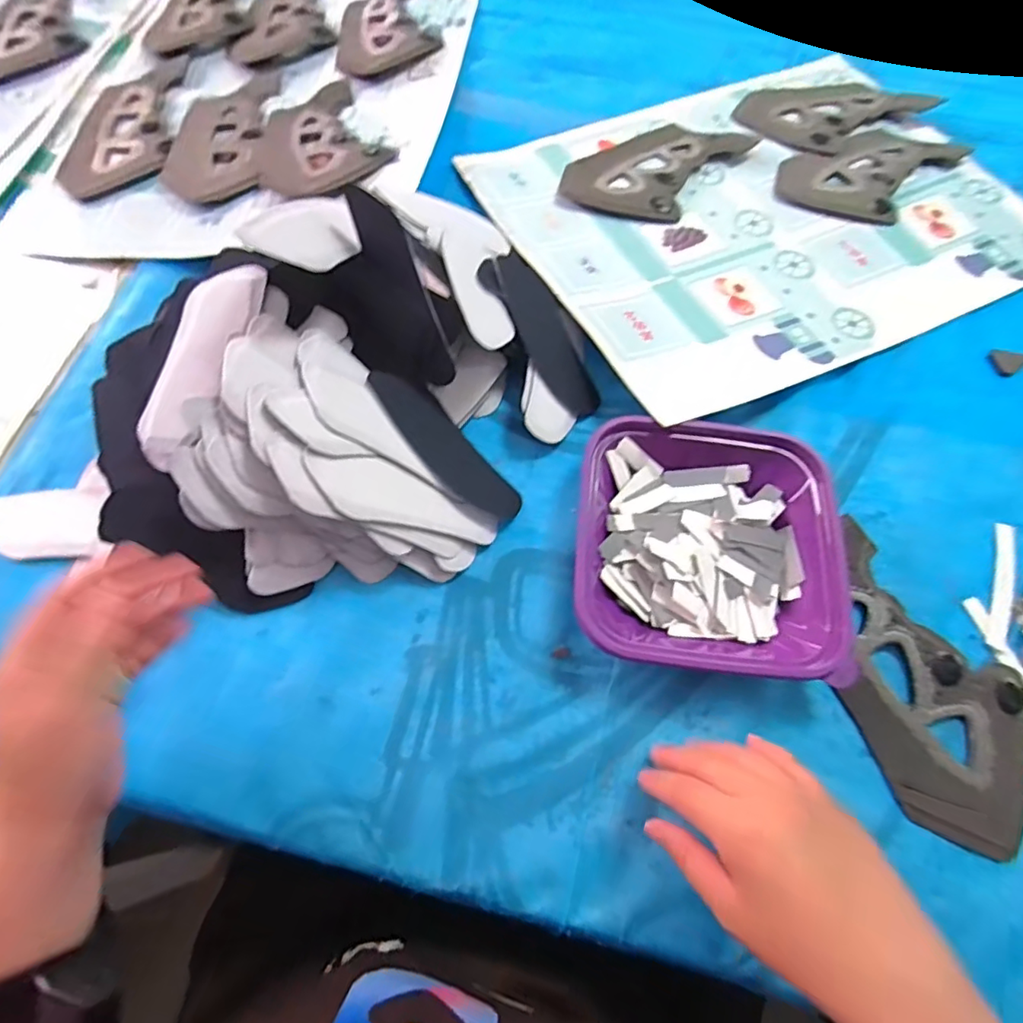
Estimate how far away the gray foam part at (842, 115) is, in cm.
65.2
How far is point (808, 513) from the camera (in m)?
0.38
